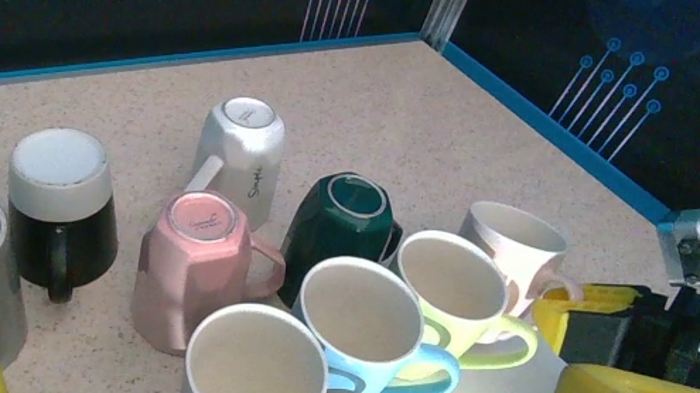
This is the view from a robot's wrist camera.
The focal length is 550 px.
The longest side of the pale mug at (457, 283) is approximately 0.116 metres.
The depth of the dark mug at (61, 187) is 0.380 metres.
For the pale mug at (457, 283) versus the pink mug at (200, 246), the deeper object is the pale mug.
